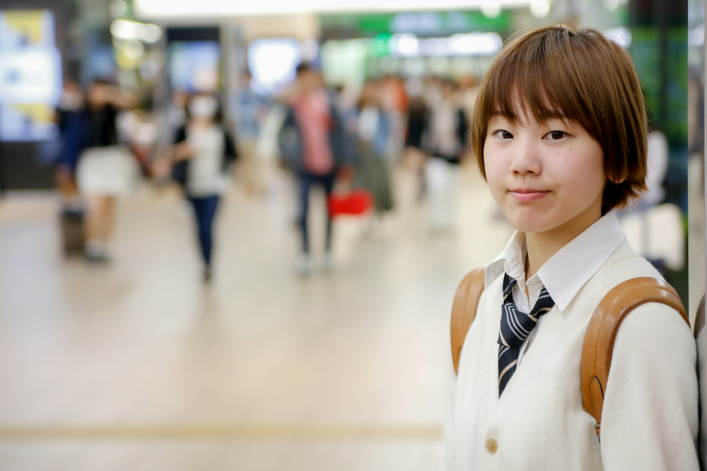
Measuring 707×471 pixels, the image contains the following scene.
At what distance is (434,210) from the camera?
9742 mm

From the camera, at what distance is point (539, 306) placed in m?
1.05

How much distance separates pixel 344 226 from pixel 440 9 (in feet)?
20.4

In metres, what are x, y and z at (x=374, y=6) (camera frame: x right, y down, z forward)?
(0.39, -4.38, 13.84)

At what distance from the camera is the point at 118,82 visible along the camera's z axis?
13.2 metres

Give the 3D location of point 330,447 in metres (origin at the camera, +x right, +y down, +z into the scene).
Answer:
(-0.11, 0.99, 3.37)

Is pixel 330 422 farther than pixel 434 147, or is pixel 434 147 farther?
pixel 434 147

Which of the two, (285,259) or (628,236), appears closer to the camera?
(628,236)

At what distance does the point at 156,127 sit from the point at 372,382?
12915mm

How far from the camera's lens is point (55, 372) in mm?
4520

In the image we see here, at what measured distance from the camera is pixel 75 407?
12.9 ft

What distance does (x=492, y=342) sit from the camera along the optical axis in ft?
3.80

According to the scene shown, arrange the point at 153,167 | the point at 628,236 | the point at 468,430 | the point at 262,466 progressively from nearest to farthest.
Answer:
the point at 468,430 → the point at 262,466 → the point at 628,236 → the point at 153,167

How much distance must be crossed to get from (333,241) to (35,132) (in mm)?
6827

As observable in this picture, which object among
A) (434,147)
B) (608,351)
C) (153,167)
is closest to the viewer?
(608,351)

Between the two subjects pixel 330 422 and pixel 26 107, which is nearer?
pixel 330 422

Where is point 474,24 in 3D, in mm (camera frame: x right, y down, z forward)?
(3644, -6360, 21828)

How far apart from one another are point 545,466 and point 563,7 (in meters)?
8.73

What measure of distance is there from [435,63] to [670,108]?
19.3 m

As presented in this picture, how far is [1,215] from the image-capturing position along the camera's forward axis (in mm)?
11539

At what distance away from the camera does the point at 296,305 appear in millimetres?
6055

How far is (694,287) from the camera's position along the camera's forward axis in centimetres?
102

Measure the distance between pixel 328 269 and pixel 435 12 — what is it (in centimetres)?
1399
